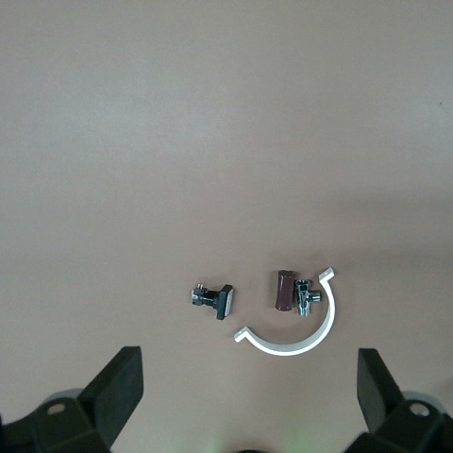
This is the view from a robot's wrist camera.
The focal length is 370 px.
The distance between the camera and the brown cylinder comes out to 581 mm.
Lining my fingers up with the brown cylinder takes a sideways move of 29 mm to the right.
